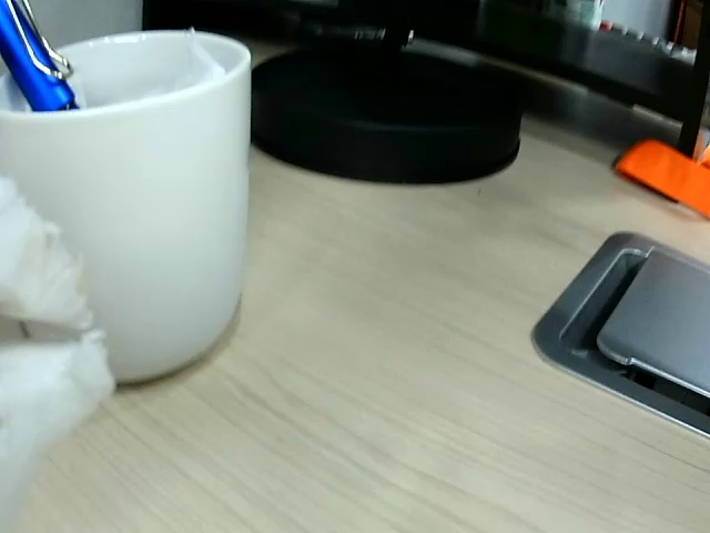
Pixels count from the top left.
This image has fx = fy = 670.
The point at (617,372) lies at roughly 20.3 cm from the camera.
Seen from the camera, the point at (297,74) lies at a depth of 35.1 cm.
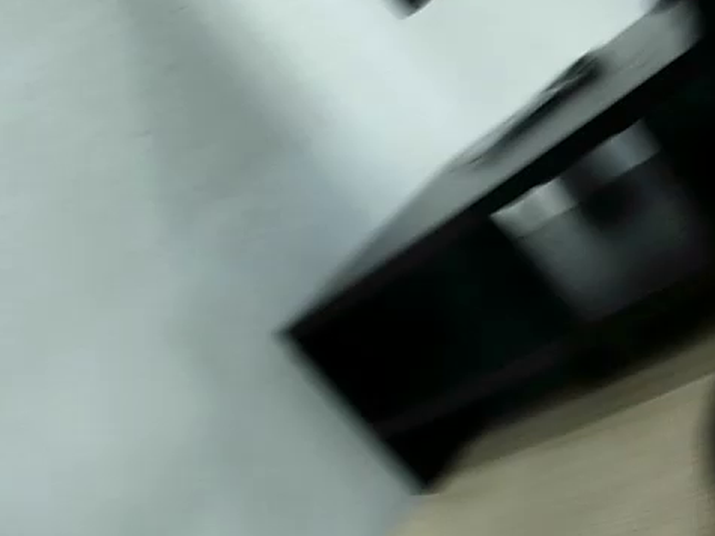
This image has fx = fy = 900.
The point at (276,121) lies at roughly 53.8 cm from the camera.
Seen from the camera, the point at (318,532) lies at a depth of 44.9 cm.
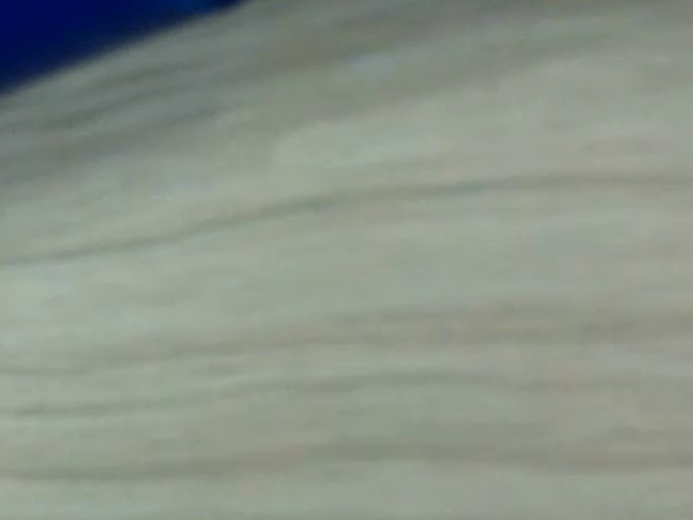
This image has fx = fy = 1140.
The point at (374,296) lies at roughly 3.9 cm from the camera.
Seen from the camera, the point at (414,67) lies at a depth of 3.9 cm.
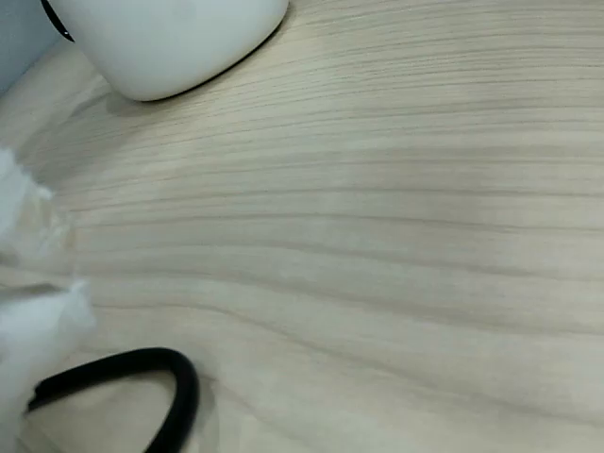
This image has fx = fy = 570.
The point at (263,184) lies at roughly 12.6 cm from the camera.
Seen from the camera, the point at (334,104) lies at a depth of 13.8 cm.
